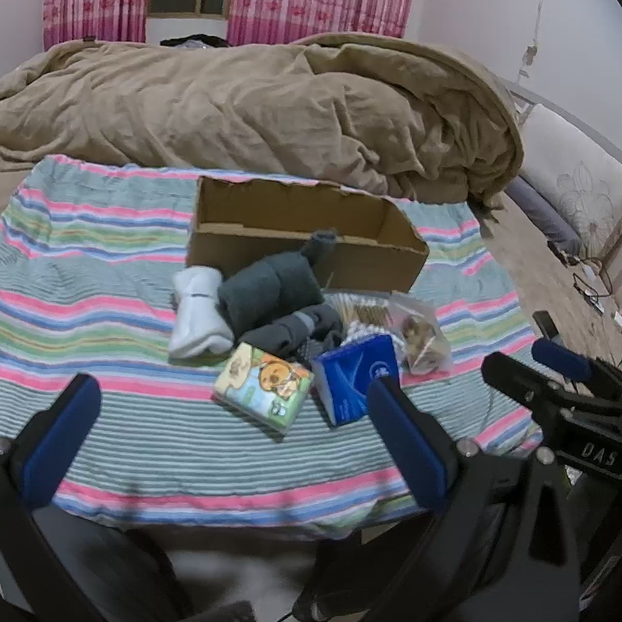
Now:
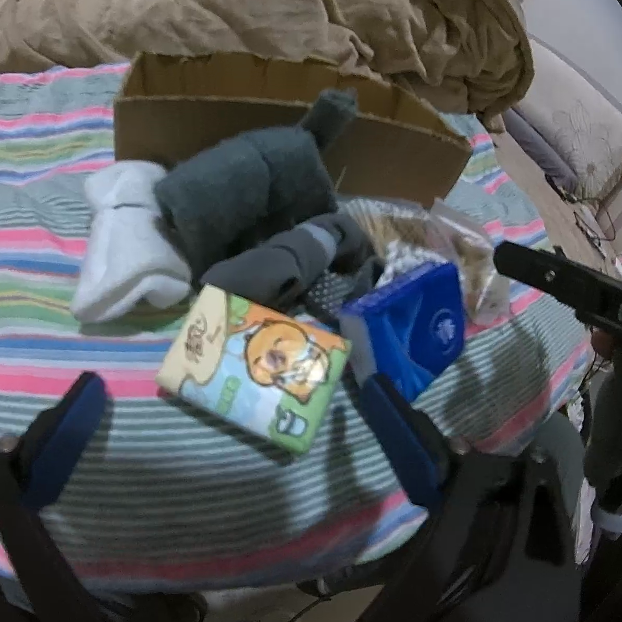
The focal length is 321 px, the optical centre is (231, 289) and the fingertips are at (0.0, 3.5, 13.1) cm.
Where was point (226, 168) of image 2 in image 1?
[255, 281]
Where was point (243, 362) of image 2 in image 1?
[257, 380]
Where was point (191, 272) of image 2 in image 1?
[233, 335]
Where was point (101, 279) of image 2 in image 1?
[186, 336]
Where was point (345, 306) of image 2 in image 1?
[316, 358]
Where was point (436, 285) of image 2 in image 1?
[374, 348]
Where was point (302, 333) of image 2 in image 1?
[288, 368]
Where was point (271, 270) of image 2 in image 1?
[275, 336]
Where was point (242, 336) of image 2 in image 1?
[258, 368]
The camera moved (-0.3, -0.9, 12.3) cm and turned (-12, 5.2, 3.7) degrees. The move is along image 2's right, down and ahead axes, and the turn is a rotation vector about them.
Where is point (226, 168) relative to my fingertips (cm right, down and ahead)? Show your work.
In image 1: (255, 281)
Lens distortion: too large to triangulate
Depth by eye ≈ 13.2 cm
Right of the camera ≈ -0.2 cm
Down from the camera ≈ -5.2 cm
From the fingertips = (right, down, depth) − fingertips = (-0.2, -5.2, 13.2) − (0.0, 3.5, 13.1) = (-0.2, -8.7, 0.1) cm
Would closing now pinch that exact spot? no
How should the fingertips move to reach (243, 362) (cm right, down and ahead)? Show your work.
In image 1: (257, 380)
Lens distortion: too large to triangulate
Depth by eye ≈ 11.1 cm
Right of the camera = (x − centre x) × depth ÷ focal length = (243 − 231) × 11.1 ÷ 321 = 0.4 cm
Down from the camera = (y − centre y) × depth ÷ focal length = (362 − 289) × 11.1 ÷ 321 = 2.5 cm
From the fingertips = (right, down, depth) − fingertips = (0.4, 2.5, 11.1) − (0.0, 3.5, 13.1) = (0.4, -1.0, -2.0) cm
Would closing now pinch that exact spot? maybe
